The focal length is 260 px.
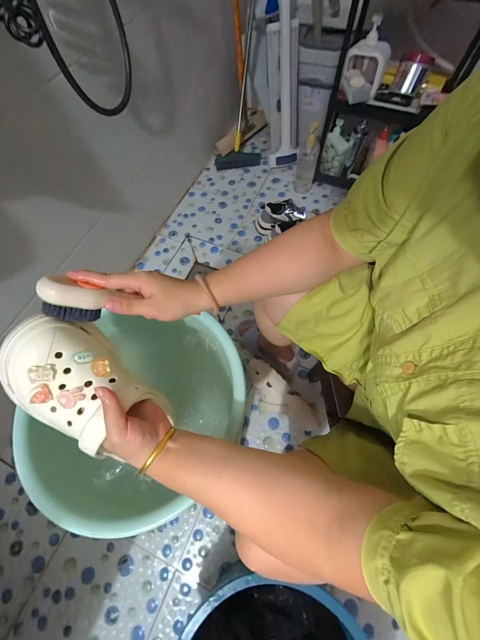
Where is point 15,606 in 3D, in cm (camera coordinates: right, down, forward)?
(-52.8, 67.4, 60.4)

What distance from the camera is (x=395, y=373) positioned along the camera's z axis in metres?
0.24

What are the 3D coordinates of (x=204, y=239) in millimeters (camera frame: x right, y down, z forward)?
(-141, -321, 1020)

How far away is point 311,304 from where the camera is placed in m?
0.38

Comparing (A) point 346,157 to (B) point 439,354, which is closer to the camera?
(B) point 439,354

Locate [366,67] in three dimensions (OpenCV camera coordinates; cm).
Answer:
(41.2, -82.5, 83.6)

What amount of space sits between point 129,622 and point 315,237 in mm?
910

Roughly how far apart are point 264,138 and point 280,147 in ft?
0.48

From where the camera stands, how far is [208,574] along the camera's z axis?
0.61 m

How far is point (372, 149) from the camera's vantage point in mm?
1013

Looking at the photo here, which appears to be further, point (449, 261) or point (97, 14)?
point (97, 14)

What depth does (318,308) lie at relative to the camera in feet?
1.25

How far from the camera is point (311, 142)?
36.73 inches

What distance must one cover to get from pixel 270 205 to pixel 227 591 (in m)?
1.02

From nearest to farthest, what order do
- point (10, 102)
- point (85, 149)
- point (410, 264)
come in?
1. point (410, 264)
2. point (10, 102)
3. point (85, 149)

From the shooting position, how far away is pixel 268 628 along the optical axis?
50.0cm

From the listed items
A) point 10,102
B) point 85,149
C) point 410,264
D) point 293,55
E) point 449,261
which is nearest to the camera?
point 449,261

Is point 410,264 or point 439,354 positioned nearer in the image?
point 439,354

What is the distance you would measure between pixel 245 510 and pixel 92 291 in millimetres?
269

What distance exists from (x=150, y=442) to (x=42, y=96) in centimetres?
75.1

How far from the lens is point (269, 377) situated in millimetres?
690

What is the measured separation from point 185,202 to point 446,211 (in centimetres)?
103.8

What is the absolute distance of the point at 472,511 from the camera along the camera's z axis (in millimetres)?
154
